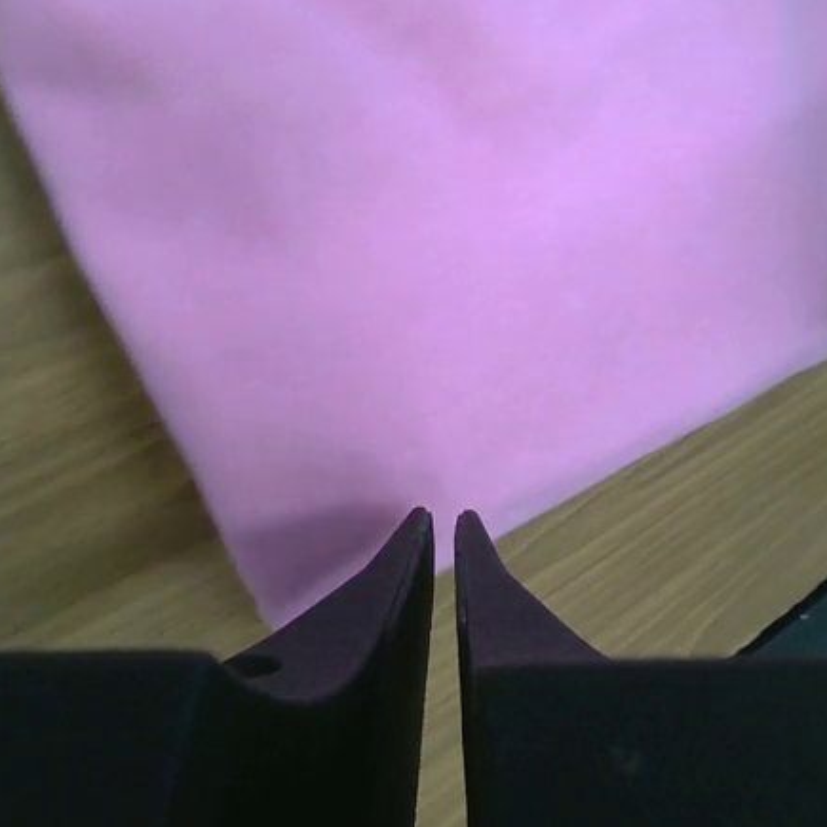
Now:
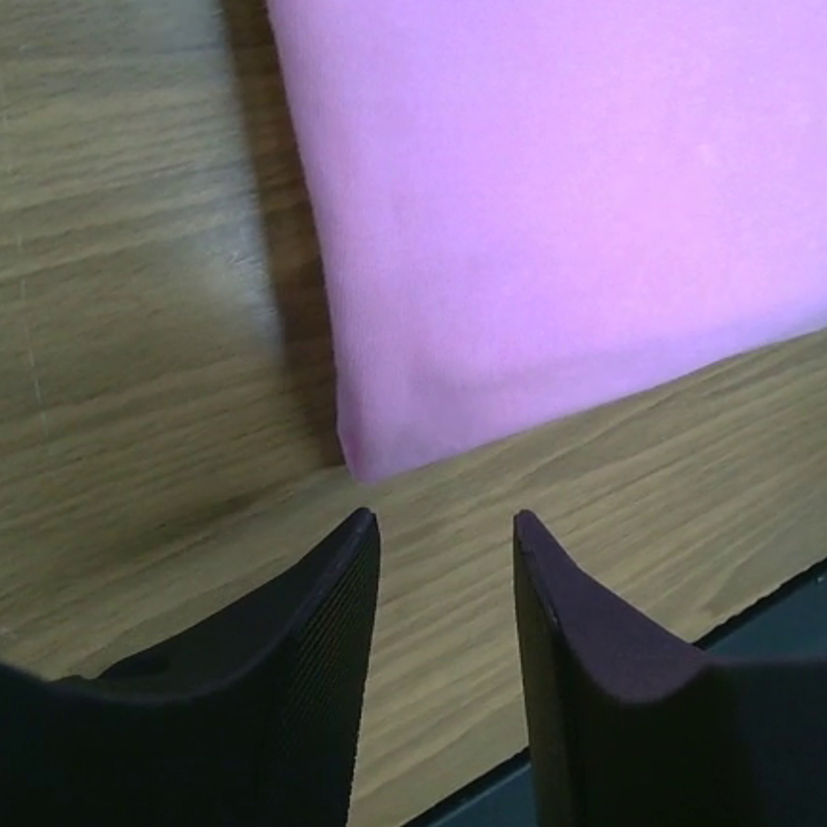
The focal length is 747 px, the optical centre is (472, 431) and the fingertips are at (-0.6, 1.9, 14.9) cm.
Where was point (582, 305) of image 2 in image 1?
[472, 471]
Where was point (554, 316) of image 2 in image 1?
[444, 488]
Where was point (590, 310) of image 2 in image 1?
[480, 473]
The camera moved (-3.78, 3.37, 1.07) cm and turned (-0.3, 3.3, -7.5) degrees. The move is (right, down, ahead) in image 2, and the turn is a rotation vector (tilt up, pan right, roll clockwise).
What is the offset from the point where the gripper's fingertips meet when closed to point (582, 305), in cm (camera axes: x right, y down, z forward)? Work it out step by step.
Same point in image 1: (472, 471)
Lens distortion: small
Without the rotation = (472, 471) rotated by (0.3, -3.3, 7.5) degrees = (424, 464)
Disparity in y = 464 − 305 = 159 px
Pixels from centre = 464 − 431 = 33 px
Depth = (focal length × move down − pixels from centre × move ahead) ÷ disparity = (747 × 3.37 − 33 × 1.07) ÷ 159 = (2517.39 − 35.31) ÷ 159 = 2482.08 ÷ 159 = 15.6 cm
Right of the camera = (x − centre x) × depth ÷ focal length = (582 − 472) × 15.6 ÷ 747 = 2.3 cm
Down from the camera = (y − centre y) × depth ÷ focal length = (305 − 431) × 15.6 ÷ 747 = -2.6 cm
Offset = (right, down, depth) − fingertips = (2.3, -2.6, 15.6) − (-0.6, 1.9, 14.9) = (2.9, -4.5, 0.7) cm
Between the fingers? no
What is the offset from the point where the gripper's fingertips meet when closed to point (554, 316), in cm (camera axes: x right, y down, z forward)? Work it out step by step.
Same point in image 1: (444, 488)
Lens distortion: small
Without the rotation = (444, 488) rotated by (0.3, -3.3, 7.5) degrees = (394, 477)
Disparity in y = 477 − 316 = 161 px
Pixels from centre = 477 − 431 = 46 px
Depth = (focal length × move down − pixels from centre × move ahead) ÷ disparity = (747 × 3.37 − 46 × 1.07) ÷ 161 = (2517.39 − 49.22) ÷ 161 = 2468.17 ÷ 161 = 15.3 cm
Right of the camera = (x − centre x) × depth ÷ focal length = (554 − 472) × 15.3 ÷ 747 = 1.7 cm
Down from the camera = (y − centre y) × depth ÷ focal length = (316 − 431) × 15.3 ÷ 747 = -2.4 cm
Offset = (right, down, depth) − fingertips = (1.7, -2.4, 15.3) − (-0.6, 1.9, 14.9) = (2.3, -4.3, 0.4) cm
Between the fingers? no
